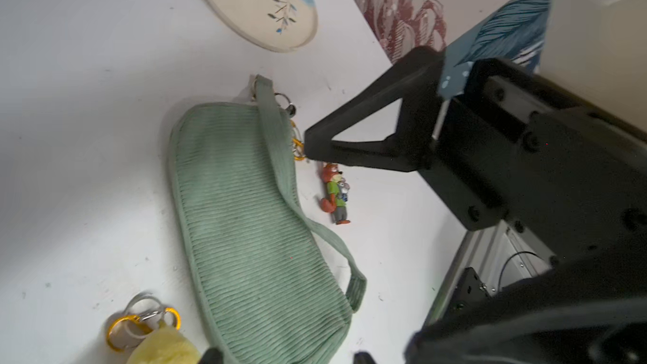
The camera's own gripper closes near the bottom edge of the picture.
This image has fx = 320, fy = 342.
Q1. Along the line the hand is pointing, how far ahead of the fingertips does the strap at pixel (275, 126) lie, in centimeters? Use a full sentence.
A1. Along where the gripper points, the separation between its tips and the strap at pixel (275, 126) is 27.3 cm.

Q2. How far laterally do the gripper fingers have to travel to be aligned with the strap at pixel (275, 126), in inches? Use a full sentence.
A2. Laterally, the strap at pixel (275, 126) lies away from the gripper tips by 0.6 in left.

